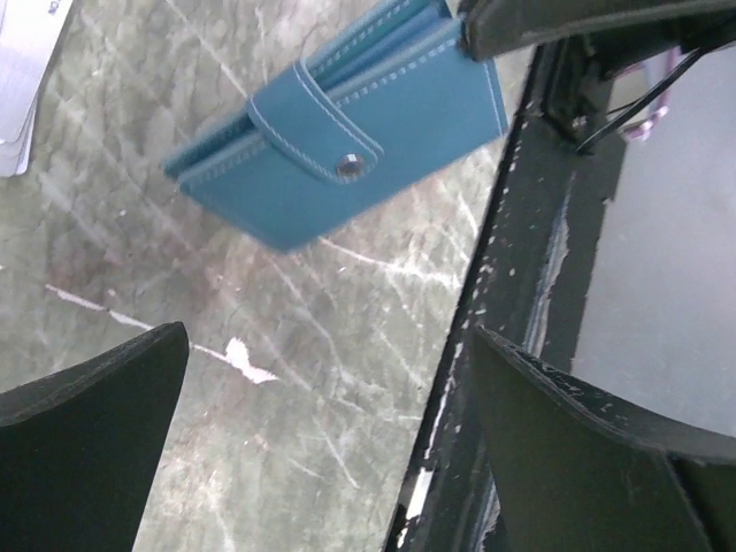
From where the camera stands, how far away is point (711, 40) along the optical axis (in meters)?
0.351

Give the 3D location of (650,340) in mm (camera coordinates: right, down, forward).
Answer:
(258, 60, 463)

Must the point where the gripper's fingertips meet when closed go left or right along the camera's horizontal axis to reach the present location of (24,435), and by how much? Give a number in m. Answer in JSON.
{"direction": "left", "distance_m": 0.040}

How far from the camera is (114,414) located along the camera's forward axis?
10.2 centimetres

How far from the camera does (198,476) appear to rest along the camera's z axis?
0.761ft

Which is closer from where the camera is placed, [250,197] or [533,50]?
[250,197]

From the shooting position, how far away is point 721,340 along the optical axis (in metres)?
0.550

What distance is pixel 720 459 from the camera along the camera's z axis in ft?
0.181

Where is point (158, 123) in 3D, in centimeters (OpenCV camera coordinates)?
(-10.0, -7.3, 23.2)

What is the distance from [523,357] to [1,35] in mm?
224

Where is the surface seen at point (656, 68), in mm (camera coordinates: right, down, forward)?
(282, -203, 496)

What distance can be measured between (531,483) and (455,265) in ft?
0.788

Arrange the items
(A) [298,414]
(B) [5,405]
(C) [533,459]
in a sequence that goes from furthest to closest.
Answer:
(A) [298,414], (C) [533,459], (B) [5,405]

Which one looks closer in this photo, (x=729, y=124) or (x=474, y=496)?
(x=474, y=496)

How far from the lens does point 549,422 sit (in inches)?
3.68

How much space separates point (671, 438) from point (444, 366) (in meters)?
0.256

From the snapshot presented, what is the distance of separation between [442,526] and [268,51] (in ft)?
0.987

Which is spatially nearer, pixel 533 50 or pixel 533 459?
pixel 533 459

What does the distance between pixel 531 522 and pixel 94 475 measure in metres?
0.088

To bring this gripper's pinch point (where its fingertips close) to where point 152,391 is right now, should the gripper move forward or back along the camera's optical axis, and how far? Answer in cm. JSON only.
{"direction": "back", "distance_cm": 2.7}

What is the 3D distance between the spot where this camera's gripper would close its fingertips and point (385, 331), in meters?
0.153

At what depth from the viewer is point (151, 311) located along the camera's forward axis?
22.5 cm

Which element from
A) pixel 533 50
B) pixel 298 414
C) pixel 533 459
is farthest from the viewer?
pixel 533 50

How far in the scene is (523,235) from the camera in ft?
1.226

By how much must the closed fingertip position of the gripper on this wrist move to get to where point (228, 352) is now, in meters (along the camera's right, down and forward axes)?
(-0.057, 0.020, 0.096)

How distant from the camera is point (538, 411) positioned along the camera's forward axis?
0.323ft

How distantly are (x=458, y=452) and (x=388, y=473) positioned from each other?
0.056 metres
